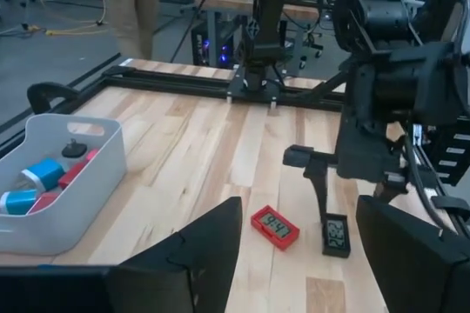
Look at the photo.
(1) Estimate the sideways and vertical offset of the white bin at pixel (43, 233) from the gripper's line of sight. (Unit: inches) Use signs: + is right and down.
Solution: [-10.6, +5.0]
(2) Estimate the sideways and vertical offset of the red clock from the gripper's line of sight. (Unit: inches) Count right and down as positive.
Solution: [-0.9, +6.4]
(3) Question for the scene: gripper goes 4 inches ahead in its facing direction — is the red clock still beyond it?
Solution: Yes.
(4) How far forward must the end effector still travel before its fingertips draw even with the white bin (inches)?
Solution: 6.4
